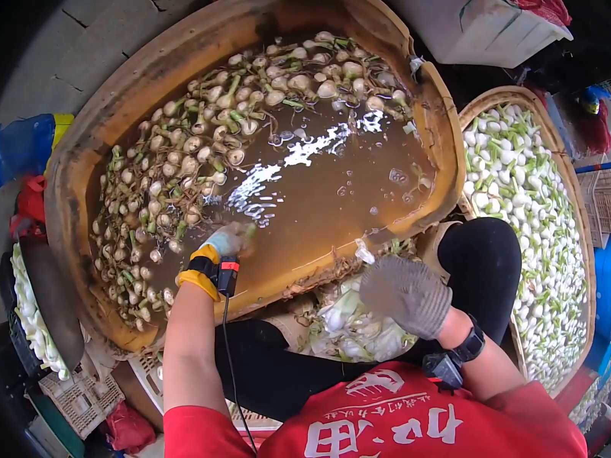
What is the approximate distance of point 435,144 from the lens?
0.468m

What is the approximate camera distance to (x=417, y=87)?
460 millimetres

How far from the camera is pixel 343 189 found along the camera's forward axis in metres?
0.529

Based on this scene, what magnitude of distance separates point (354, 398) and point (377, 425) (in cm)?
5.7

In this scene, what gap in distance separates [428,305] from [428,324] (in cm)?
2.3

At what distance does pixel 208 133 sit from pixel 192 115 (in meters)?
0.091

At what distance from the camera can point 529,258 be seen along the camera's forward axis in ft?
1.622

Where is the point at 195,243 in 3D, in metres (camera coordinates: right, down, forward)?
(-0.289, 0.033, 0.566)

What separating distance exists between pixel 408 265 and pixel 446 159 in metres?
0.358

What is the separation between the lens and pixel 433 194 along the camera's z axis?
1.644 feet

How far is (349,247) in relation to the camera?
51.6 centimetres

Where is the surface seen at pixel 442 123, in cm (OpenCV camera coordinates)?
(30.5, -24.9, 43.3)

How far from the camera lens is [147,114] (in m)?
0.561

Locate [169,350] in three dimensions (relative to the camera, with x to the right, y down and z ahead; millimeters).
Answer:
(-187, 157, 247)

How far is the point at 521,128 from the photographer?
0.459 m

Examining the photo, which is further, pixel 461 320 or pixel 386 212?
pixel 386 212

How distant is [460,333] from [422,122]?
0.477 meters

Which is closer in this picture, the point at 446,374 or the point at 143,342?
the point at 446,374

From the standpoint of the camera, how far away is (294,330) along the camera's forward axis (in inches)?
21.82

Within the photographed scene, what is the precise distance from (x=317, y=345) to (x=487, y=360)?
52.0cm

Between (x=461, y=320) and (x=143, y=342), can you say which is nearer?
(x=461, y=320)
